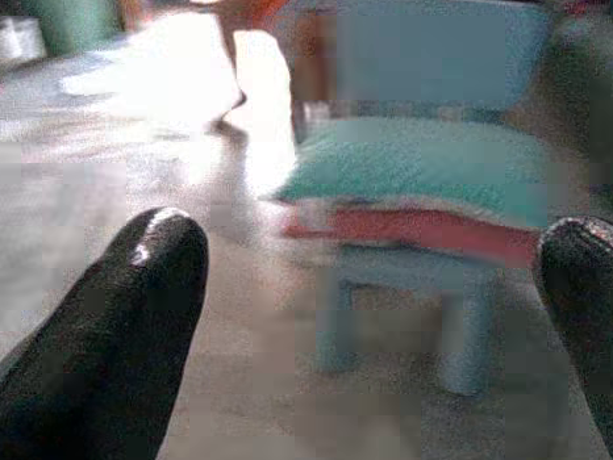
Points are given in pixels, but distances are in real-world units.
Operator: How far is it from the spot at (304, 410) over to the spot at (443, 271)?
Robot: approximately 377 mm
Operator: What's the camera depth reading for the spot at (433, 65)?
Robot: approximately 956 mm
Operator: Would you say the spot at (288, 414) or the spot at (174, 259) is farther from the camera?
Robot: the spot at (288, 414)
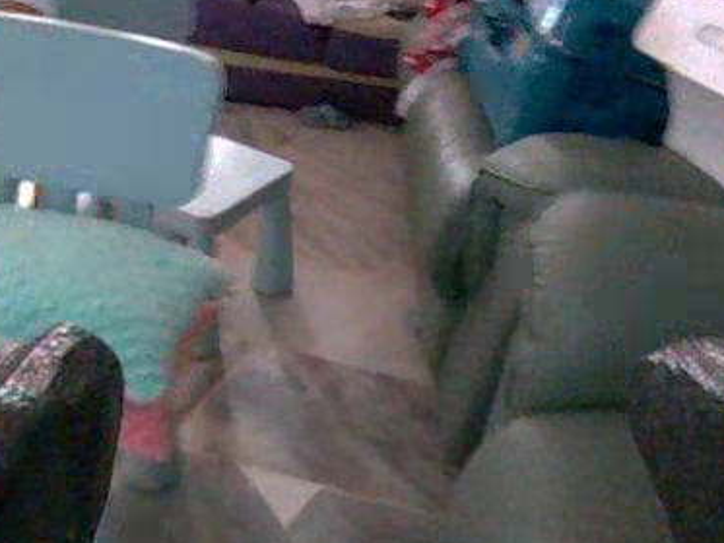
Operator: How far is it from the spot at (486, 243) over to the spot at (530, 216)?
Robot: approximately 166 mm
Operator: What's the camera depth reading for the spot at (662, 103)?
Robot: approximately 1103 mm
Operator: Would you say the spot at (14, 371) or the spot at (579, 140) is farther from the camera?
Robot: the spot at (579, 140)
